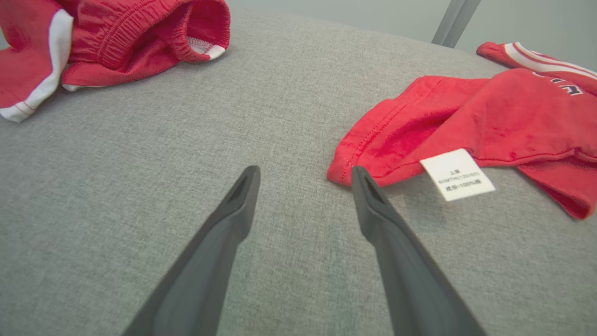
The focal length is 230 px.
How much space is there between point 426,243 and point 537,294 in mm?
67

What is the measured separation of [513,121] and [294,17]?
1.016 ft

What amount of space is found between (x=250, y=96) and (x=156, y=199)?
0.112 meters

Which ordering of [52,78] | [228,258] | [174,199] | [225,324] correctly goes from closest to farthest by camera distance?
[228,258] < [225,324] < [174,199] < [52,78]

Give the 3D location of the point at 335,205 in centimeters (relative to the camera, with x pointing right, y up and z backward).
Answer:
(2.3, -2.9, -14.5)

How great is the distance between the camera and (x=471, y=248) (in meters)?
0.135

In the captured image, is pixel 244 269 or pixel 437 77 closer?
pixel 244 269

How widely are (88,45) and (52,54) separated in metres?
0.028

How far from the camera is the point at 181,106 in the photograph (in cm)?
18.8

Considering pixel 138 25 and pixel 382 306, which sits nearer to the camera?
pixel 382 306

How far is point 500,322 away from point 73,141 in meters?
0.294

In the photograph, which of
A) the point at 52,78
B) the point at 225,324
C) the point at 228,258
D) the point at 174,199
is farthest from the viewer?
the point at 52,78

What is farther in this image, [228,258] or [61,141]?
[61,141]

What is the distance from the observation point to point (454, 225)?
0.142 meters

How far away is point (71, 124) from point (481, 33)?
32.94 inches

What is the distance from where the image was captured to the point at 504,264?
0.130 metres

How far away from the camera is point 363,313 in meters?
0.115

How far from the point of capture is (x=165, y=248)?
0.408 ft

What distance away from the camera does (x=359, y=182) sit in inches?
3.63

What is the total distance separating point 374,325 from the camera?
0.112 meters

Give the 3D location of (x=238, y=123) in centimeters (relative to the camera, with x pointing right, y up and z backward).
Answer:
(-4.9, 2.8, -18.0)

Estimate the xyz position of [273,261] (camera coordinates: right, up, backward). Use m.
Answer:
(-0.014, -0.056, -0.125)

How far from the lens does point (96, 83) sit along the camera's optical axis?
18.9 cm
